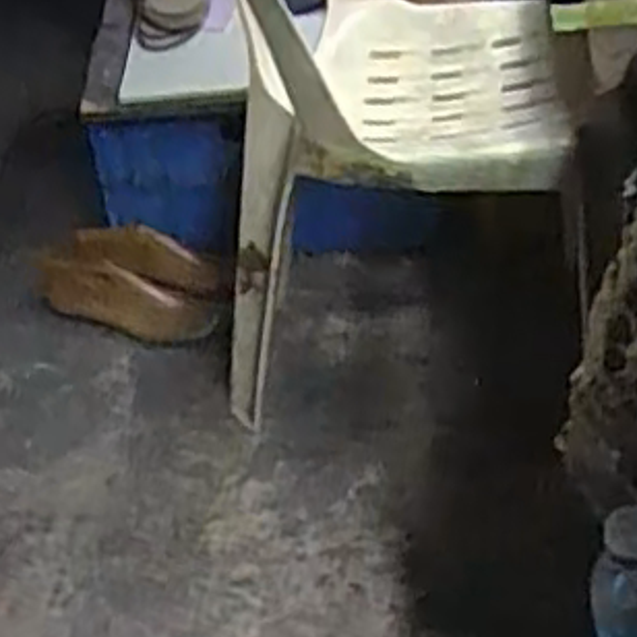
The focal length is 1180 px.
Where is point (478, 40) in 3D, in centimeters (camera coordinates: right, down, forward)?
(19.8, -34.3, 144.0)

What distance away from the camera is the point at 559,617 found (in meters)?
1.171

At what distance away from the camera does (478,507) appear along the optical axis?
52.96 inches

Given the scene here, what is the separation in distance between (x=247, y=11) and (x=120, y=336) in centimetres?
66.7

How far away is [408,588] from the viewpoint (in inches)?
51.32

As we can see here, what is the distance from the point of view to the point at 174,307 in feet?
5.767

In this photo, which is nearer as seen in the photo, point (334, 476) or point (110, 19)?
point (334, 476)

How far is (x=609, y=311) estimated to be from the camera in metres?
0.650

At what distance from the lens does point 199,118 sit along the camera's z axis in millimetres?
1698

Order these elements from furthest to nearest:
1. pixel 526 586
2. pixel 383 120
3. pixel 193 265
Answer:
pixel 193 265 > pixel 383 120 > pixel 526 586

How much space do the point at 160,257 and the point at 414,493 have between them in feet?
1.985

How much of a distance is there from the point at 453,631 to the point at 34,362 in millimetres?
777

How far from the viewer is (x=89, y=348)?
5.711 ft

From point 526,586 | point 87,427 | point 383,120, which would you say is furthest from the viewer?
point 87,427

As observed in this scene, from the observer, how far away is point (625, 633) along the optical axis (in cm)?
68.5

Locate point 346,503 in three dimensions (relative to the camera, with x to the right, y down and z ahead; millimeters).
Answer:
(33, 220, 1422)

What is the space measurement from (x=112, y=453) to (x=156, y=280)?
32.3 cm

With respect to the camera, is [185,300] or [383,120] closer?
[383,120]

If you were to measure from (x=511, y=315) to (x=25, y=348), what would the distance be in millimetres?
720

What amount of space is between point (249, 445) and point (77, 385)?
29.6cm

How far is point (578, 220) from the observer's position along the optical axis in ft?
4.084

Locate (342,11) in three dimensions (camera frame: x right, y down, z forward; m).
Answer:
(0.030, -0.385, 1.462)

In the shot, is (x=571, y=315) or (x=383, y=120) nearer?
(x=383, y=120)
